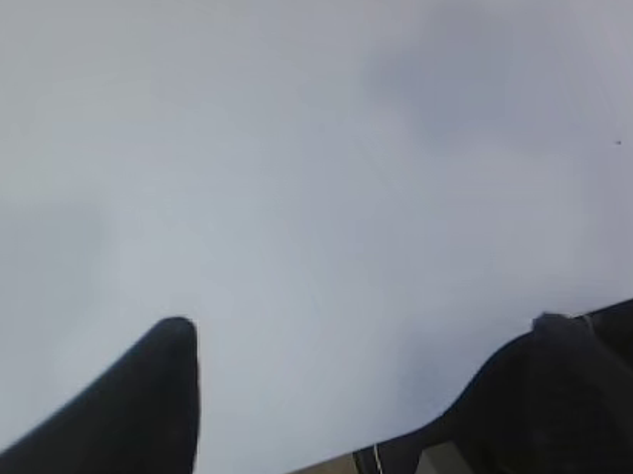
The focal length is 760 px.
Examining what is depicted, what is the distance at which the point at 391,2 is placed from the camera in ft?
1.148

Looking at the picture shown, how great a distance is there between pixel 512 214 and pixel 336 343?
10.0 cm

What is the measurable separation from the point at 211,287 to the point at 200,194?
0.042m

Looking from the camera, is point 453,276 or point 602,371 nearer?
point 602,371

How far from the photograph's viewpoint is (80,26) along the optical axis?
350mm

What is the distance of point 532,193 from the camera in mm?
349

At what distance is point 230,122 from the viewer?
13.74 inches

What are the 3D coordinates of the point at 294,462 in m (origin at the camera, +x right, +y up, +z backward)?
(-0.009, -0.099, -0.347)

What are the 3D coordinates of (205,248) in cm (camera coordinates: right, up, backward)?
(-5.0, -0.5, -34.8)

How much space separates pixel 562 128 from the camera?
1.145ft

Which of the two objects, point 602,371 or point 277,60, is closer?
point 602,371

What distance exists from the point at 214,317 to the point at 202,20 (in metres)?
0.137

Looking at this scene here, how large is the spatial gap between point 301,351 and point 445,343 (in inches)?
2.58

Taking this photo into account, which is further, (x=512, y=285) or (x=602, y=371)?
(x=512, y=285)

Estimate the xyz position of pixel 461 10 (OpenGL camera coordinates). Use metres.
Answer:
(0.069, 0.108, -0.350)

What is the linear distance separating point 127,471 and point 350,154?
0.879ft

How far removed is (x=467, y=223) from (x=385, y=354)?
0.070m

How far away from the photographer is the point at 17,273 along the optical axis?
0.349m

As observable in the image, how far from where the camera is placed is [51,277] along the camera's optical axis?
348mm

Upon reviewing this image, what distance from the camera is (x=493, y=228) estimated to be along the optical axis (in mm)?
348

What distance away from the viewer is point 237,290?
34.8 centimetres
